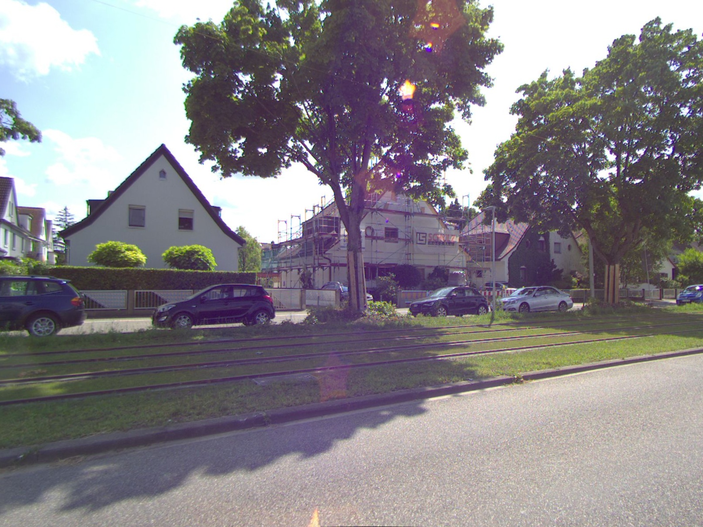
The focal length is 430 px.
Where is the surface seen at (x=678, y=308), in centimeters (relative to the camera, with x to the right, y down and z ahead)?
(1727, 228, 2195)

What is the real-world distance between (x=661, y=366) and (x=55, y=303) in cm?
1439

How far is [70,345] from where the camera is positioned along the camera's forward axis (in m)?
9.70

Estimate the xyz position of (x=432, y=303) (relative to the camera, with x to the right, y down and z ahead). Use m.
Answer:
(3.48, 1.62, 18.28)

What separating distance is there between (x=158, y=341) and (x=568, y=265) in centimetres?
4314

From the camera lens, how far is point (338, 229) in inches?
1200

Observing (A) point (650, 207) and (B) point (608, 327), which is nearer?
(B) point (608, 327)

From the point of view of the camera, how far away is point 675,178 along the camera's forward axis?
20.9 m

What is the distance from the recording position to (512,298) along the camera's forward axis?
2079cm

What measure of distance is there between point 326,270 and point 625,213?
1913cm

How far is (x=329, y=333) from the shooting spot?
11950 mm

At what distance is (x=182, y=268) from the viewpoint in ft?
69.6

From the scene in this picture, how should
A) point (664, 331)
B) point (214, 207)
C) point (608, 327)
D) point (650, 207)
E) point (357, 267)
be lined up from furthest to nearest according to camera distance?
point (214, 207) > point (650, 207) > point (357, 267) > point (608, 327) > point (664, 331)

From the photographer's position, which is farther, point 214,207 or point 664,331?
point 214,207

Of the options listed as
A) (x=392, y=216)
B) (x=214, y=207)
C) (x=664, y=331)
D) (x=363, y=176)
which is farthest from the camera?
(x=392, y=216)

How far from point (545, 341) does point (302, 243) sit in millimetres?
23797

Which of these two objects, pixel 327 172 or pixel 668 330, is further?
pixel 327 172

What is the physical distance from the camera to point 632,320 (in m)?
15.5

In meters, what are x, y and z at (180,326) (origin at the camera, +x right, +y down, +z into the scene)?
(-4.66, 1.68, 12.13)

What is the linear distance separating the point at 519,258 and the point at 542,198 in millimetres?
15830

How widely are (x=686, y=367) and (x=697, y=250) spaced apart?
66.3 m

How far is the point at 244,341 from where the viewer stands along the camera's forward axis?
415 inches

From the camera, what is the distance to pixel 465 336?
1105cm
